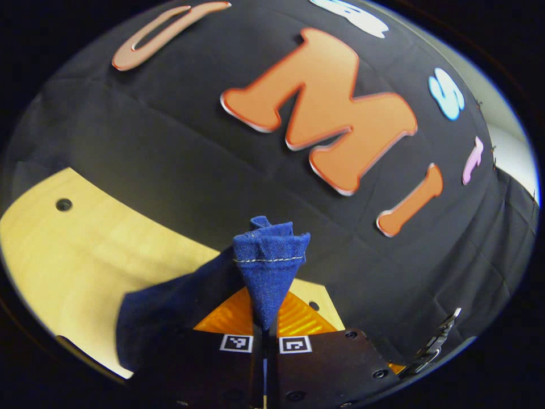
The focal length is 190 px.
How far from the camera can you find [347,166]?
1.252 ft

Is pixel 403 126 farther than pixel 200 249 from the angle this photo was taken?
No

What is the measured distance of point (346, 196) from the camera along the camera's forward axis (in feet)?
1.41

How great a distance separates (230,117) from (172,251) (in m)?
0.43

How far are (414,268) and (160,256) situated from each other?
2.949 ft

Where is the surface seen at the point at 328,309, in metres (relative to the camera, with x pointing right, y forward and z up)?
(0.215, 0.548, -0.440)

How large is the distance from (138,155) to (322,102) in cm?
45.5

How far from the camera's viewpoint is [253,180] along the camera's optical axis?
1.345 feet

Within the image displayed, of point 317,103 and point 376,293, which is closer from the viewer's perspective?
point 317,103

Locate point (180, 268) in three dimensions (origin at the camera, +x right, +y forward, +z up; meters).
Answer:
(-0.247, 0.419, -0.196)

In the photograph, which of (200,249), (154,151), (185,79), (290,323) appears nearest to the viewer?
(290,323)

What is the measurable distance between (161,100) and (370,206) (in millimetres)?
600

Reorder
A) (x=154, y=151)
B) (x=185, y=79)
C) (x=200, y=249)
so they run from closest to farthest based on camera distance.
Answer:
(x=185, y=79) < (x=154, y=151) < (x=200, y=249)

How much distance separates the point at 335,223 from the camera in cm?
48.4

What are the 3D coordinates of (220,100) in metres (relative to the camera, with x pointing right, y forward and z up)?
(-0.101, 0.297, 0.238)

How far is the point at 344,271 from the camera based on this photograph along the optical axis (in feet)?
2.07

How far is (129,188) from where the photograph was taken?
0.41m

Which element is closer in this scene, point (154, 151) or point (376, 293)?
point (154, 151)

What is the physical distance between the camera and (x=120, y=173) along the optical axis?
0.38 metres

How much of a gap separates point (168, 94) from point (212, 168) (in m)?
0.23

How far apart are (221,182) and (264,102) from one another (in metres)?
0.23

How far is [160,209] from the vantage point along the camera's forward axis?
46.0 cm

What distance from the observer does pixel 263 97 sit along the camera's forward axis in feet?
0.97
